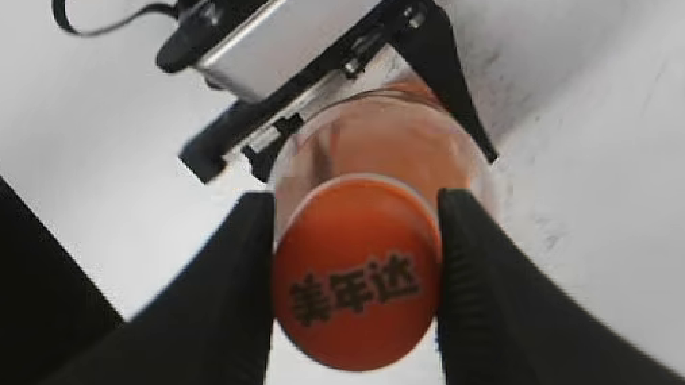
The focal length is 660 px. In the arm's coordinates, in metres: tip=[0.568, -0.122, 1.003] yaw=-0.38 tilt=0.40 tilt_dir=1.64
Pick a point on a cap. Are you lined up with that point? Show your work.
Cap: at (354, 291)
Spot straight below the gripper: (359, 248)
Offset right in the picture ≈ 0.003 m
Offset up in the picture ≈ -0.001 m
Picture right, in the arm's axes = (cos(yaw), sin(yaw)) = (cos(-0.38), sin(-0.38)) = (0.929, -0.371)
Picture up, in the arm's axes = (-sin(yaw), cos(yaw)) = (0.371, 0.929)
Move = offset right × picture right + offset up × picture up = 0.003 × (0.929, -0.371) + (-0.001) × (0.371, 0.929) = (0.002, -0.002) m
Target = tip + move = (0.568, -0.122) + (0.002, -0.002) = (0.570, -0.124) m
Distance to move = √(0.002² + (-0.002)²) = 0.003 m
Lined up (within 0.02 m)? 0.003 < 0.02, so yes
